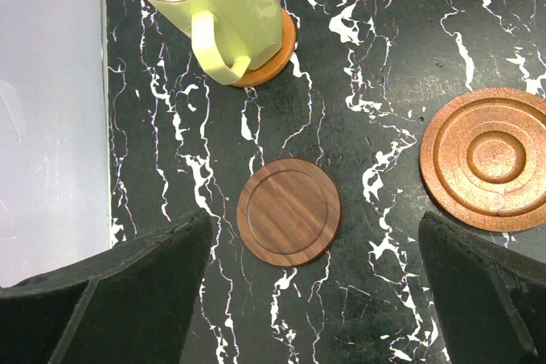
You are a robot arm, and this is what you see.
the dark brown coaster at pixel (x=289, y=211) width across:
0.089 metres
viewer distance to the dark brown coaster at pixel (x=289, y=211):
0.285 metres
